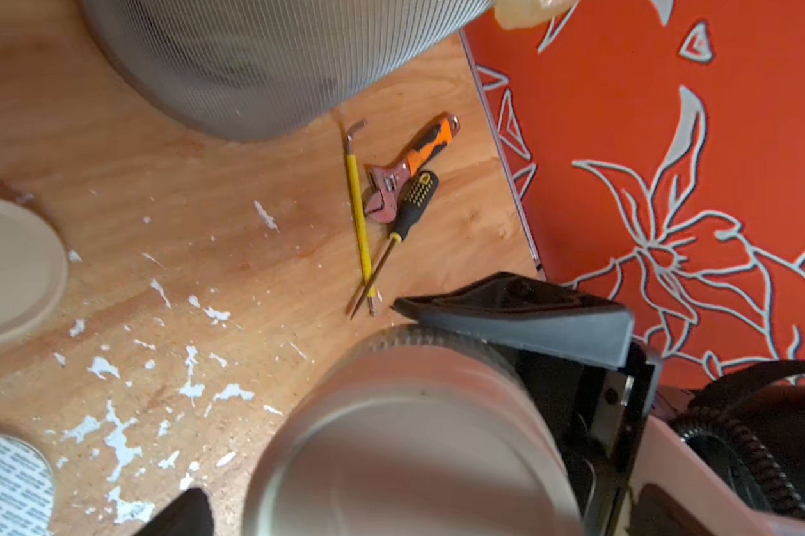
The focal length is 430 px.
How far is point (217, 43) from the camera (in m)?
0.294
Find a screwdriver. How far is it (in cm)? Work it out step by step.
Location: (416, 195)
Edges: (352, 307), (431, 171)
Apparent span = sqrt((431 - 352)^2 + (307 - 171)^2) = 157 px
Physical span ≈ 17.5 cm
Depth = focal length * physical span / apparent span = 430 * 17.5 / 157 = 47.9 cm
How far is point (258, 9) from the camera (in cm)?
24.6
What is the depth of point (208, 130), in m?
0.357
